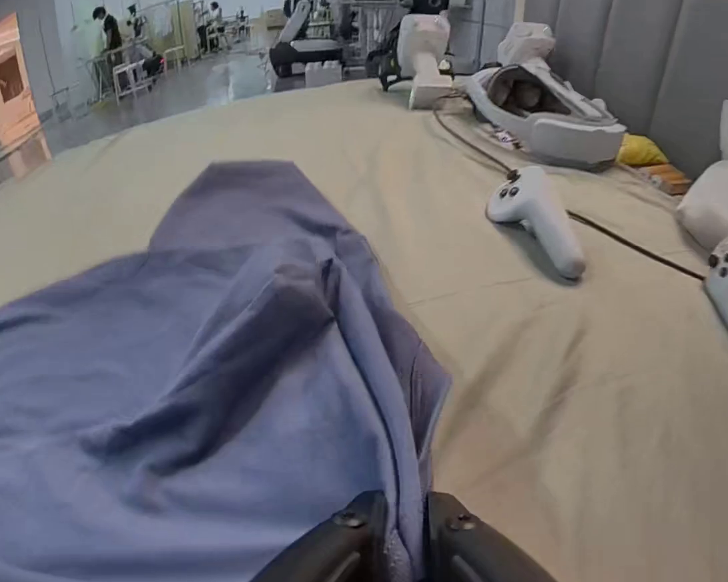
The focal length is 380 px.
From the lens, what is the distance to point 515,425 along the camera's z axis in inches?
7.16

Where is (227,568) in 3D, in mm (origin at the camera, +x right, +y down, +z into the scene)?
(-59, 109, 120)

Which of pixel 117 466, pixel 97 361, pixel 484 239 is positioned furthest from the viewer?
pixel 484 239

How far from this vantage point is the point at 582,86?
0.606 meters

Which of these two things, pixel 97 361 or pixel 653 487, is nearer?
pixel 653 487

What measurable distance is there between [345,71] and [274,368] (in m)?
3.648

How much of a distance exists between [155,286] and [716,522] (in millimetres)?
390

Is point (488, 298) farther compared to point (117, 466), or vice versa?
point (488, 298)

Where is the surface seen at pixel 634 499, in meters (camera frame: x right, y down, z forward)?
(0.138, 0.105, 0.140)

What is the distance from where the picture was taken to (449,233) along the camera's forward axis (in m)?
0.316

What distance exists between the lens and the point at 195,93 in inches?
140.73

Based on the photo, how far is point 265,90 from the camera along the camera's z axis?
3.176 metres

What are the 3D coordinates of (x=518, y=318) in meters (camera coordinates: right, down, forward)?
(0.103, 0.017, 0.240)

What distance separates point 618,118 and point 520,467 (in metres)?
0.680

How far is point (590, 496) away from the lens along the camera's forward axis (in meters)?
0.146

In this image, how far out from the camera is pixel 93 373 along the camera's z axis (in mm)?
201

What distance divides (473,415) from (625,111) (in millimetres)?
658

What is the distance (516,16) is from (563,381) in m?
0.986

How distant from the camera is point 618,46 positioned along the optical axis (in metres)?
0.488

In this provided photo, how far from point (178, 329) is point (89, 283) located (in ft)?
0.407

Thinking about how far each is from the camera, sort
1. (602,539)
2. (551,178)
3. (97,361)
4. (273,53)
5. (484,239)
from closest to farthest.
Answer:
(602,539)
(97,361)
(484,239)
(551,178)
(273,53)

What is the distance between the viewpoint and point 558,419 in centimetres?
18.1
